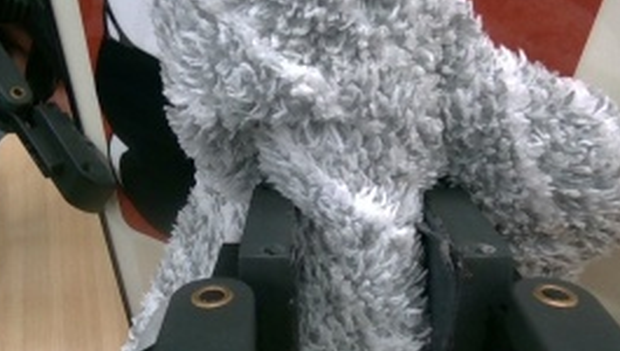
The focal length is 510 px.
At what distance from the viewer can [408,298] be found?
0.085 metres

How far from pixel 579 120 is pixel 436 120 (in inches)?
0.91

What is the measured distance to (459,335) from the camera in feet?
0.252

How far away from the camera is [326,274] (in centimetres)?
8.8

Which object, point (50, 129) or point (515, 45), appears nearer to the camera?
point (515, 45)

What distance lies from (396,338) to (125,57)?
121mm

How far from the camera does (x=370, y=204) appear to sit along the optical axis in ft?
0.281

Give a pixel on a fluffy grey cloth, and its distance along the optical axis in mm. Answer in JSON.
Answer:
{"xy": [368, 85], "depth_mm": 84}

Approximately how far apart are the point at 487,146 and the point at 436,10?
25mm

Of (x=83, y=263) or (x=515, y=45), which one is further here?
(x=83, y=263)

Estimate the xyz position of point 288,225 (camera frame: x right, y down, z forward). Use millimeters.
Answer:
(-3, 8, 83)

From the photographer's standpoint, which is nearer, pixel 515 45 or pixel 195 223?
pixel 515 45

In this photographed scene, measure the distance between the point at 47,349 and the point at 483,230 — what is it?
34.3cm

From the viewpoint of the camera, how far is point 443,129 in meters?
0.090

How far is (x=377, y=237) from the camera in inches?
3.31

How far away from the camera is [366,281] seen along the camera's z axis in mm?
85

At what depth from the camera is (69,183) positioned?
0.182 m

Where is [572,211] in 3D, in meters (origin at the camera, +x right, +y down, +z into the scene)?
(0.045, 0.006, 0.088)
